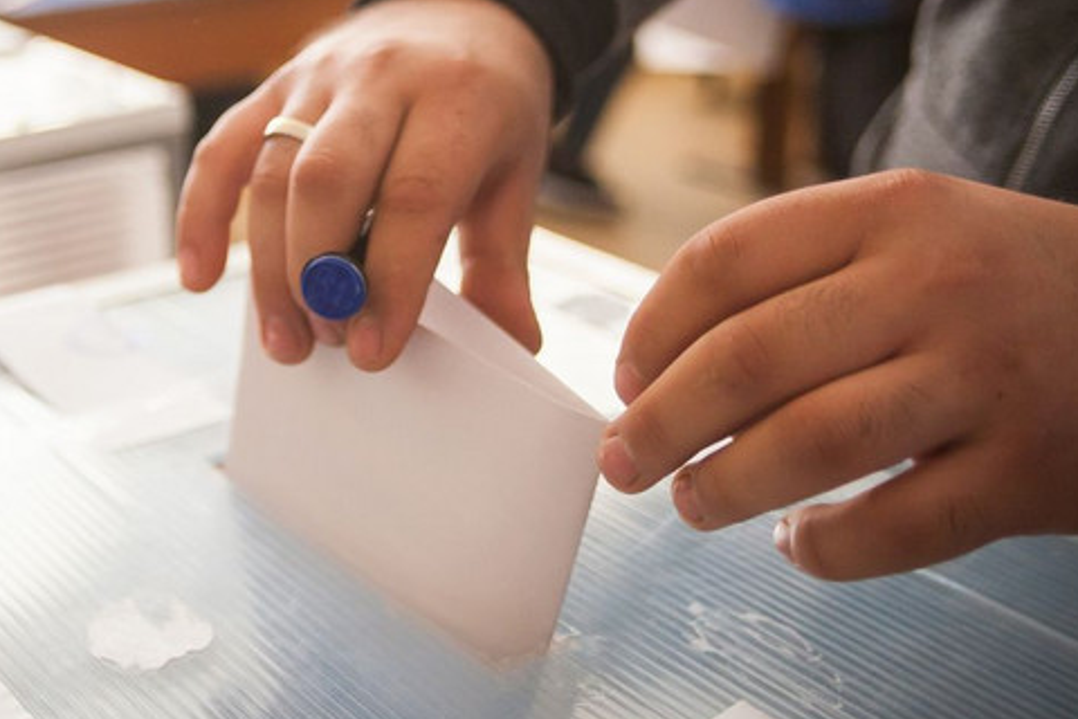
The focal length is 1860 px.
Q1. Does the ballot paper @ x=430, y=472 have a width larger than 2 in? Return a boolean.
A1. true

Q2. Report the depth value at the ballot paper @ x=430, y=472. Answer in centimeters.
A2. 56.2

